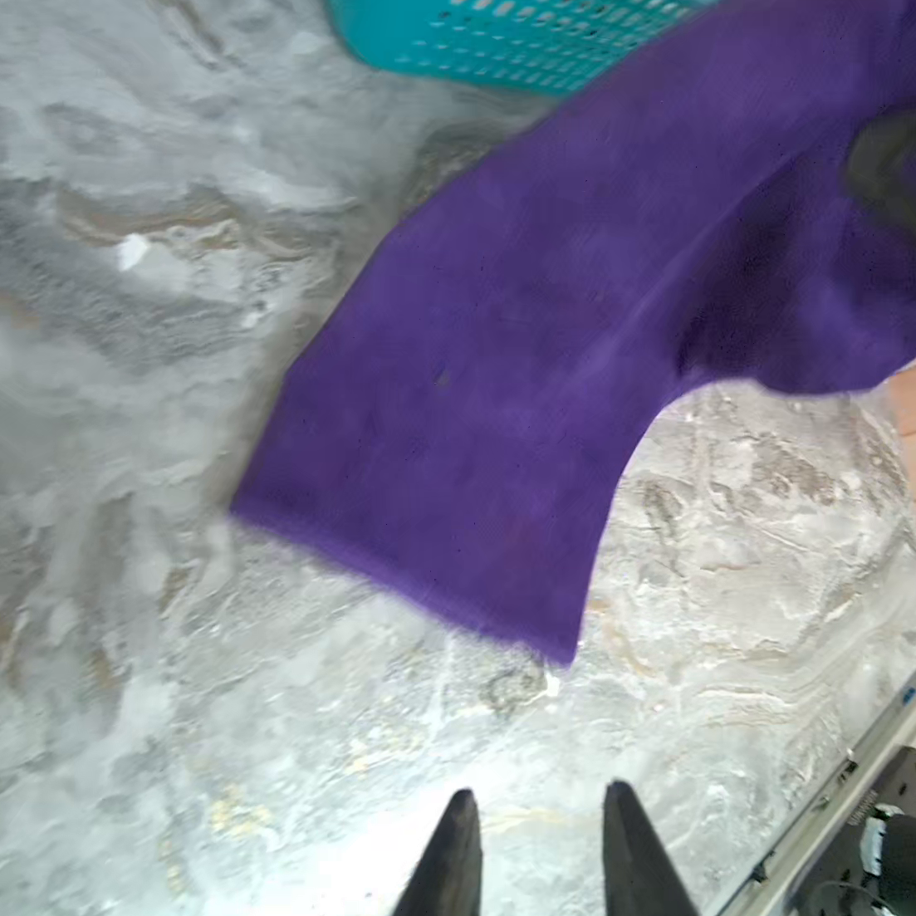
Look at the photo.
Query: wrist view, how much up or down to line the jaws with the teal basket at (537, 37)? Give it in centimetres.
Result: 14.7 centimeters up
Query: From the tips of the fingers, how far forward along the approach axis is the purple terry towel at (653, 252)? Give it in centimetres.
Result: 14.8 centimeters
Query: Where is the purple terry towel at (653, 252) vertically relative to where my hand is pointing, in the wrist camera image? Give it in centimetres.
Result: 7.2 centimeters up
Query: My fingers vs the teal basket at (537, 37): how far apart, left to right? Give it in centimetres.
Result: 0.3 centimeters right
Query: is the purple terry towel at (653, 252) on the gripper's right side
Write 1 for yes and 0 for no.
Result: 1
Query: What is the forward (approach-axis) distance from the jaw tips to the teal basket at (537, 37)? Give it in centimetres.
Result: 24.5 centimeters
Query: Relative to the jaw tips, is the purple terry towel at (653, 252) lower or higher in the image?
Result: higher
